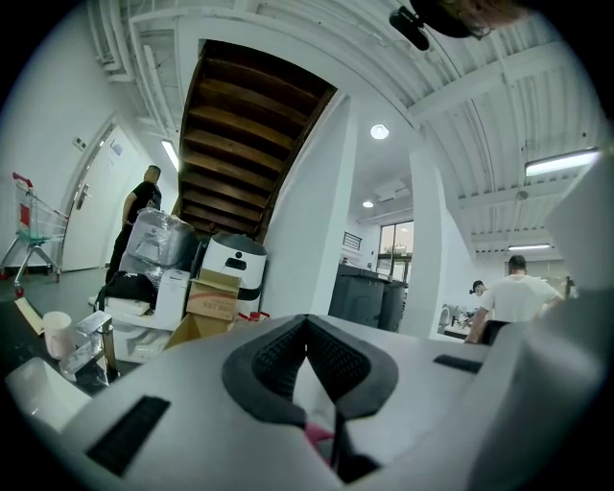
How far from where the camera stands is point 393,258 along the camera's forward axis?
244.73 inches

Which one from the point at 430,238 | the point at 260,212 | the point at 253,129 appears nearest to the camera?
the point at 430,238

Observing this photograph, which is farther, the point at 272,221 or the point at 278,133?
the point at 272,221

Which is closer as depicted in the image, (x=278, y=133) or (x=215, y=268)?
(x=215, y=268)

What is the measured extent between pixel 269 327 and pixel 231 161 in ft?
6.189

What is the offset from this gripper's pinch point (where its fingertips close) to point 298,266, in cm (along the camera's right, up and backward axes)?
(-5.2, -7.3, -71.2)

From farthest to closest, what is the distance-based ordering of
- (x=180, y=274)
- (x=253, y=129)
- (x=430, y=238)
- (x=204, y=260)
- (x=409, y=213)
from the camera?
1. (x=409, y=213)
2. (x=253, y=129)
3. (x=204, y=260)
4. (x=430, y=238)
5. (x=180, y=274)

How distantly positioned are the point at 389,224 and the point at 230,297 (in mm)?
7869

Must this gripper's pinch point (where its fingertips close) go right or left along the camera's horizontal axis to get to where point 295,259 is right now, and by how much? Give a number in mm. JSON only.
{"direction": "left", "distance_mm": 80}

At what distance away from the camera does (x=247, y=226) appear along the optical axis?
7.048 feet

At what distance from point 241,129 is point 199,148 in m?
0.583

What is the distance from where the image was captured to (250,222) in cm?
214.0

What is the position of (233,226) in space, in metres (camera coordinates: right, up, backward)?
(-1.109, 0.266, -2.059)

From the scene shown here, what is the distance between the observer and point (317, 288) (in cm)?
60.4

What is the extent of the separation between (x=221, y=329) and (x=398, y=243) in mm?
7359

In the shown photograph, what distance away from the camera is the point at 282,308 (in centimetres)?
86.3

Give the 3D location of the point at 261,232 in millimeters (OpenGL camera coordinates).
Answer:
(-721, 187, -2254)

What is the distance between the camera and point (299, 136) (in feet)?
4.120

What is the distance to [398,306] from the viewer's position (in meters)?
1.244

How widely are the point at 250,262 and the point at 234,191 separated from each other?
110.7cm

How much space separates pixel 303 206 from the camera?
1049 millimetres

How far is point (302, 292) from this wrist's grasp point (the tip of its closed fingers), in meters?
0.613

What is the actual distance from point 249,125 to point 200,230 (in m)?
1.635

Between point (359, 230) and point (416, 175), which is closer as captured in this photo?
point (416, 175)

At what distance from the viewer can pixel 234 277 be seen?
975 mm

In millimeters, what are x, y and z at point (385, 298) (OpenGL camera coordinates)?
(762, -529, -1253)

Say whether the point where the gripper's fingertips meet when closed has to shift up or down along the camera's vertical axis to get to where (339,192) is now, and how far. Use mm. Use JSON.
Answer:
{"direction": "up", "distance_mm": 315}
